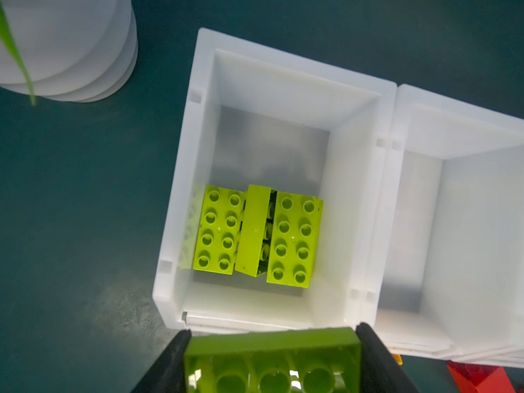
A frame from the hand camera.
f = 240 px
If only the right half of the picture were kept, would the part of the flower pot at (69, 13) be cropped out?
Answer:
Yes
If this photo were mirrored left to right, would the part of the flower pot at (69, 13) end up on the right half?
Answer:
Yes
